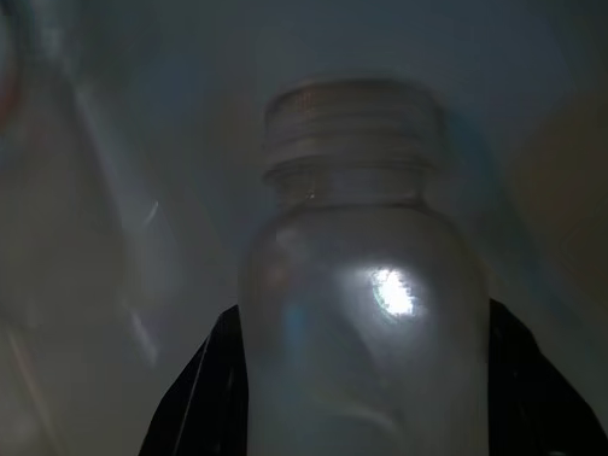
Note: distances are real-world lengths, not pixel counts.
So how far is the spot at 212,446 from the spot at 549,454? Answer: 4.7 cm.
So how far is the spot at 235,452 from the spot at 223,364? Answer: 1.4 cm.
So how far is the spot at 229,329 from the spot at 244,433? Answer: 1.8 cm.
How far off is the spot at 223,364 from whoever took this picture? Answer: 8.4 cm.
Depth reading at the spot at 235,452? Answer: 7.9 cm.
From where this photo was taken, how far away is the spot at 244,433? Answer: 8.5 cm.
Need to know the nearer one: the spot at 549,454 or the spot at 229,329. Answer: The spot at 549,454.
